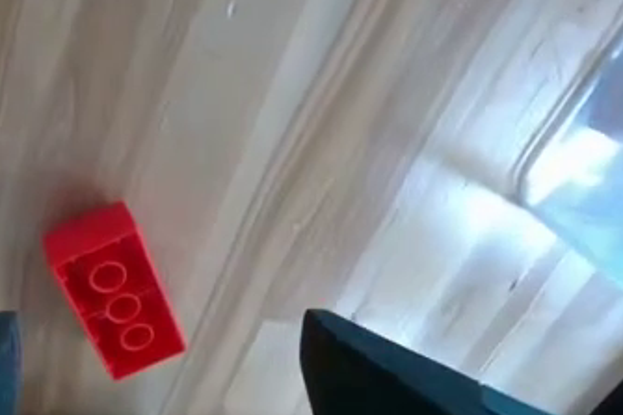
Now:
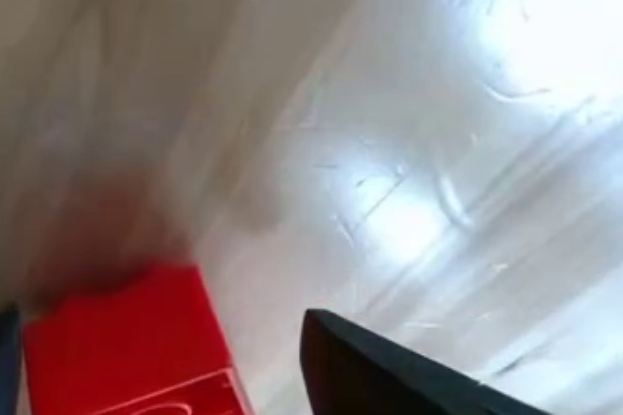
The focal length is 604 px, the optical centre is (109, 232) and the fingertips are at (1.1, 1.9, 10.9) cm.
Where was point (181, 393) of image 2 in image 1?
[118, 253]
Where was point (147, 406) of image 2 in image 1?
[103, 261]
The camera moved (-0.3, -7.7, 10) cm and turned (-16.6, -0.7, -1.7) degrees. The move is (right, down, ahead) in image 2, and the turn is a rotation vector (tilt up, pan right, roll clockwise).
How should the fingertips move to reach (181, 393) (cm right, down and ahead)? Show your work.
In image 1: (118, 253)
Lens distortion: small
With the camera's turn undone = (118, 253) rotated by (16.6, 0.7, 1.7) degrees = (128, 75)
Shift in y = 75 − 393 = -318 px
Pixels from centre = 75 − 232 = -157 px
Depth = (focal length × move down − pixels from centre × move ahead) / shift = (604 × (-7.7) − (-157) × 10) / (-318) = (-4650.8 − (-1570)) / (-318) = -3080.8 / (-318) = 9.7 cm
Right of the camera = (x − centre x) × depth / focal length = (181 − 109) × 9.7 / 604 = 1.2 cm
Down from the camera = (y − centre y) × depth / focal length = (393 − 232) × 9.7 / 604 = 2.6 cm
Offset = (right, down, depth) − fingertips = (1.2, 2.6, 9.7) − (1.1, 1.9, 10.9) = (0.1, 0.7, -1.2) cm
Would closing now pinch that exact spot? yes
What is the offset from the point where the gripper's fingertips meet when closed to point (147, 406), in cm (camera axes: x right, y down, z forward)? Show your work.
In image 1: (103, 261)
Lens distortion: small
With the camera's turn undone = (103, 261) rotated by (16.6, 0.7, 1.7) degrees = (112, 83)
Shift in y = 83 − 406 = -323 px
Pixels from centre = 83 − 232 = -149 px
Depth = (focal length × move down − pixels from centre × move ahead) / shift = (604 × (-7.7) − (-149) × 10) / (-323) = (-4650.8 − (-1490)) / (-323) = -3160.8 / (-323) = 9.8 cm
Right of the camera = (x − centre x) × depth / focal length = (147 − 109) × 9.8 / 604 = 0.6 cm
Down from the camera = (y − centre y) × depth / focal length = (406 − 232) × 9.8 / 604 = 2.8 cm
Offset = (right, down, depth) − fingertips = (0.6, 2.8, 9.8) − (1.1, 1.9, 10.9) = (-0.5, 0.9, -1.1) cm
Would closing now pinch that exact spot? yes
